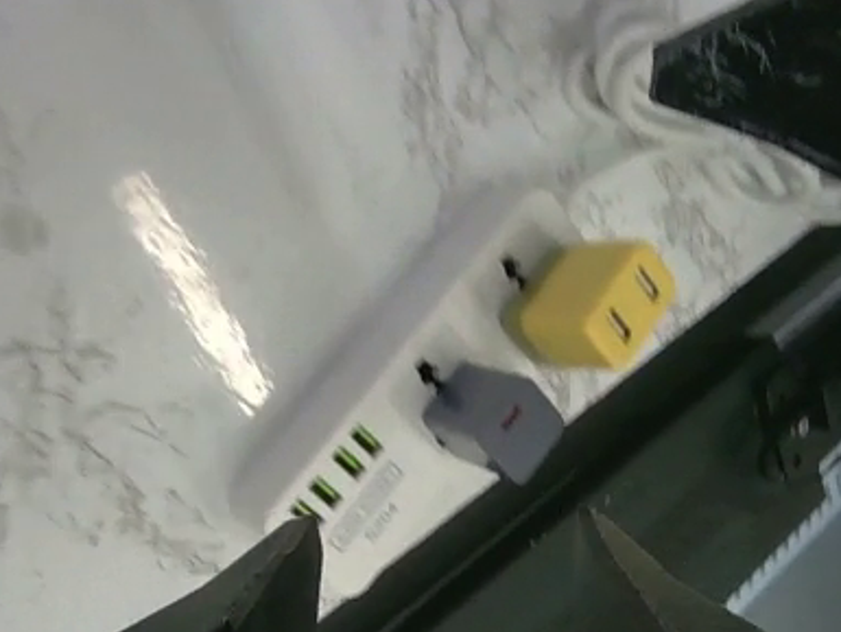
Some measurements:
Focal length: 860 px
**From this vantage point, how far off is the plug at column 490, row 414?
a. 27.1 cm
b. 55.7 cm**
a

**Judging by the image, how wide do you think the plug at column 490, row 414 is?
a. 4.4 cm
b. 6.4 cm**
a

